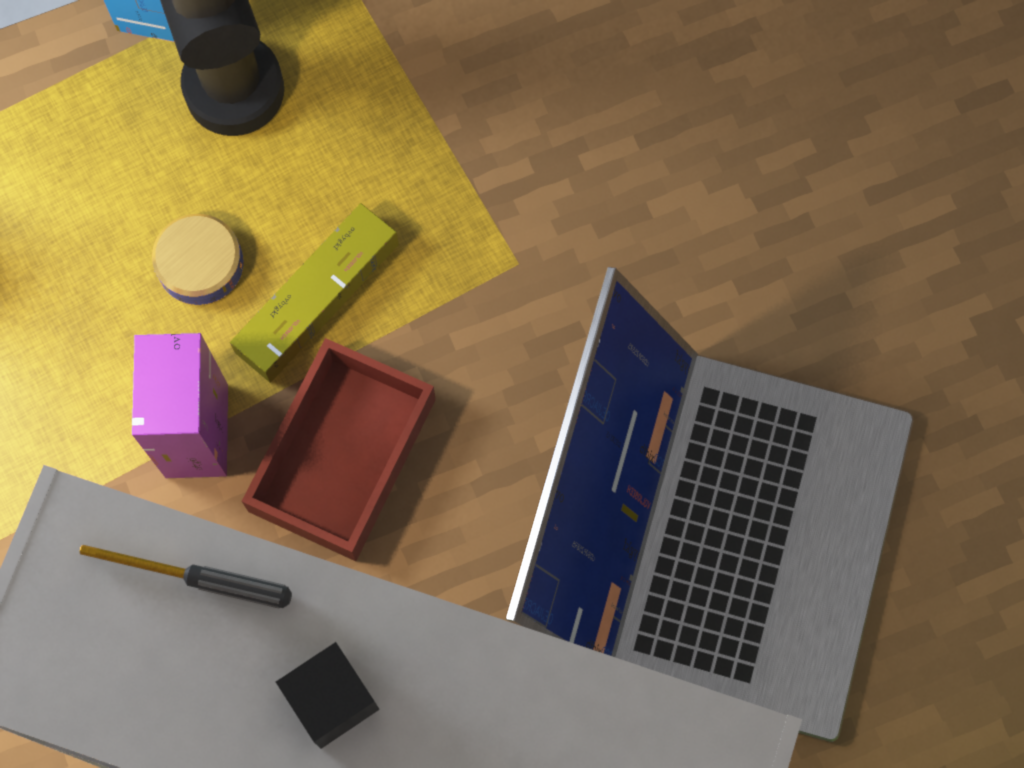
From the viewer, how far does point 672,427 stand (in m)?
1.79

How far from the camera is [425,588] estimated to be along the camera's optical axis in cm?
176.9

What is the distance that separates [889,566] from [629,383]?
0.31 m

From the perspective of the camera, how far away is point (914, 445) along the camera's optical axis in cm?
180.6

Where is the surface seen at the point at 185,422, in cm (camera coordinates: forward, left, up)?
(164.5, 28.4, -3.4)

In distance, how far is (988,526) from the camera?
5.854 feet

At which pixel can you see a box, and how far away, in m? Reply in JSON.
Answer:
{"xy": [180, 405], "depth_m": 1.649}

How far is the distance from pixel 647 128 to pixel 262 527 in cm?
55.3

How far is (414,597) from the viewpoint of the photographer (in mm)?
1115

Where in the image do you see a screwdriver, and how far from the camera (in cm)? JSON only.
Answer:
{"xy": [206, 578], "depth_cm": 110.5}

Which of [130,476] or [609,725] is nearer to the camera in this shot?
[609,725]

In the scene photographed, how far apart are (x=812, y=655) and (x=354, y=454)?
1.538ft

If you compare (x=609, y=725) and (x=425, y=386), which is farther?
(x=425, y=386)

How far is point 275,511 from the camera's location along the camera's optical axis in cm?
174.2

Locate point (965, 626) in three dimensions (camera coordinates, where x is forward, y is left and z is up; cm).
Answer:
(175.8, -42.2, -22.6)

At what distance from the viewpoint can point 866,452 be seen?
1.79m

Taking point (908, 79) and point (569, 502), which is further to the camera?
point (908, 79)

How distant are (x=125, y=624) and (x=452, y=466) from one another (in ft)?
2.35

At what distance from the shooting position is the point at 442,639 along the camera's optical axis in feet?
3.63
